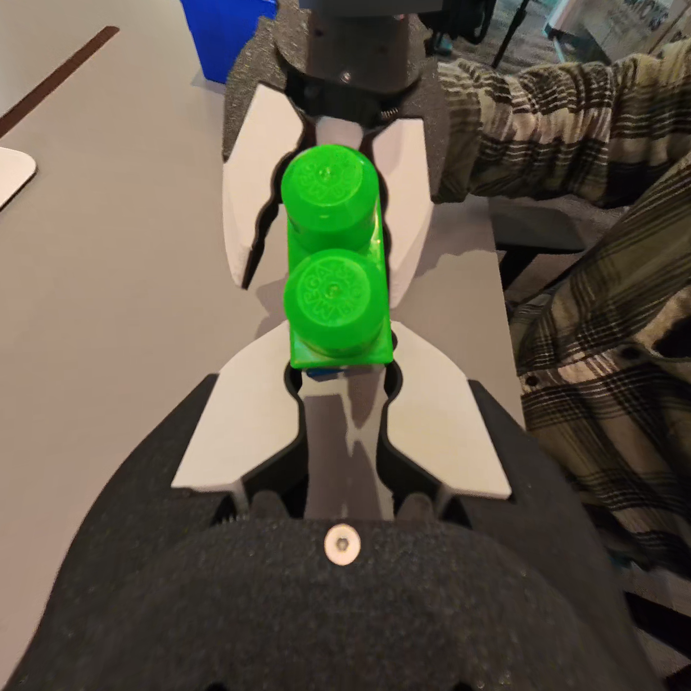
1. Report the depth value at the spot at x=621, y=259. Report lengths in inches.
Around 11.6 inches.
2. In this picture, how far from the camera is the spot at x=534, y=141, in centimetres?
Around 27.9 centimetres.
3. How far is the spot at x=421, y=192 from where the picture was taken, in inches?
Around 5.6 inches.
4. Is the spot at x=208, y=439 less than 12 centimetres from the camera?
Yes.
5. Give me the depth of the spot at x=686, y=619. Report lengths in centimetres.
Around 34.4 centimetres.
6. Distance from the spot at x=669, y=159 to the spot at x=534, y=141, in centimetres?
Around 13.4 centimetres.
